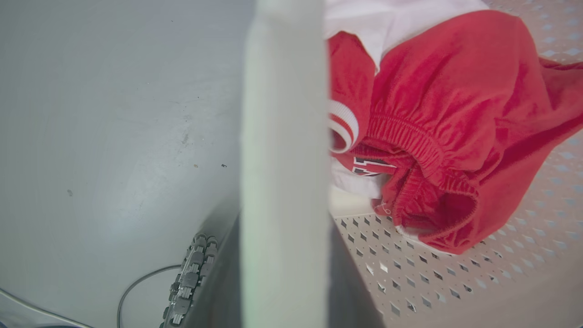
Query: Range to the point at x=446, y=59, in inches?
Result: 6.0 inches
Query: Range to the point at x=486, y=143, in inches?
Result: 6.2 inches
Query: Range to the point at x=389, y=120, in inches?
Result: 6.2 inches
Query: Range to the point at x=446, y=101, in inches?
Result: 5.9 inches
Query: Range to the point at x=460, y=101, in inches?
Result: 5.9 inches
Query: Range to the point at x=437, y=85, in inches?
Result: 5.9 inches
